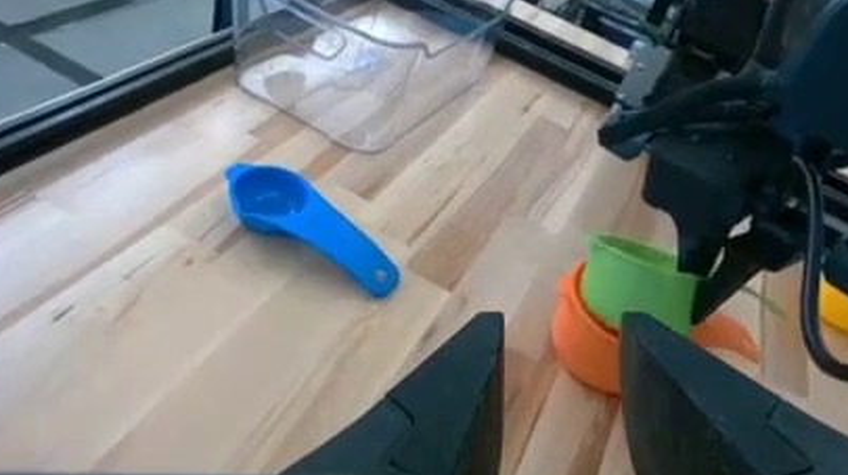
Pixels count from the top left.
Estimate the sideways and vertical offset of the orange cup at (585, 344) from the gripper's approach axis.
right by 3.6 cm, then down by 15.7 cm
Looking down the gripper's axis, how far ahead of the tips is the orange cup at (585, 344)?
approx. 27.6 cm
